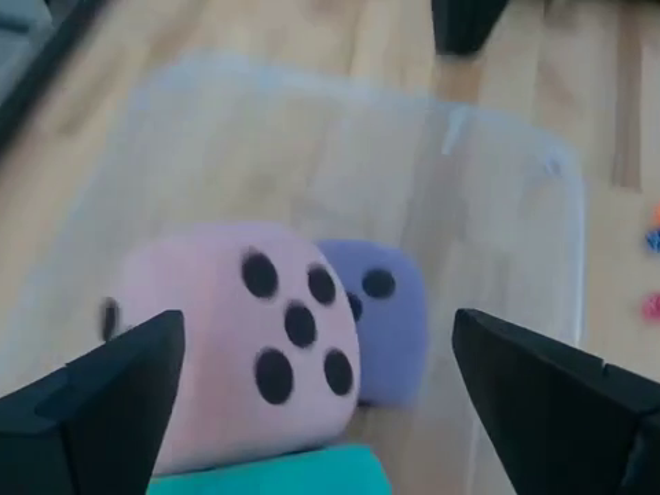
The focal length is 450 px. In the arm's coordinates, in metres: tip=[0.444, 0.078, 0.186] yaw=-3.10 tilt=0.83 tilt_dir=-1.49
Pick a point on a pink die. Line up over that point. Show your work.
Pink die: at (268, 387)
Going straight down, the gripper lands at: (321, 370)
Offset right in the picture ≈ -0.017 m
Offset up in the picture ≈ -0.007 m
Picture right, in the arm's axes = (cos(yaw), sin(yaw)) = (cos(-3.10), sin(-3.10)) = (-0.999, -0.042)
Picture up, in the arm's axes = (-sin(yaw), cos(yaw)) = (0.042, -0.999)
Move = offset right × picture right + offset up × picture up = -0.017 × (-0.999, -0.042) + (-0.007) × (0.042, -0.999) = (0.017, 0.008) m
Goal = tip + move = (0.444, 0.078) + (0.017, 0.008) = (0.461, 0.086) m
Distance to move = √(0.017² + 0.008²) = 0.019 m
Lined up already (within 0.02 m)? 0.019 < 0.02, so yes
